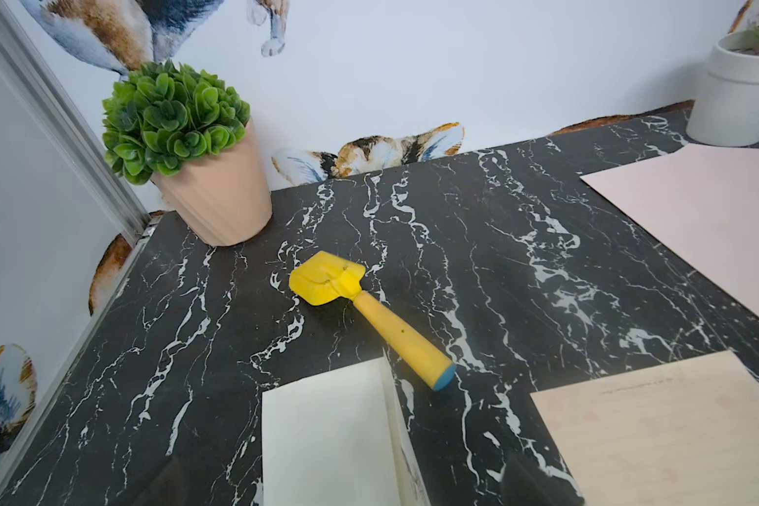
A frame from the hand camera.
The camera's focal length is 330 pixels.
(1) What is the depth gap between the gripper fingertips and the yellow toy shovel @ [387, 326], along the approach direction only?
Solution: 16.8 cm
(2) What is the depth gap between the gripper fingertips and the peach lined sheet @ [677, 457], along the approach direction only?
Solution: 7.2 cm
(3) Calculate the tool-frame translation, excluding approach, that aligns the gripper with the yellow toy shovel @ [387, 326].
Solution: 3.6 cm right, then 6.3 cm down
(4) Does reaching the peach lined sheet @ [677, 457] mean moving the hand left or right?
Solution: right
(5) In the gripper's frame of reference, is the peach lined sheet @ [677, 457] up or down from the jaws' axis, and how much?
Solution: 9.0 cm down
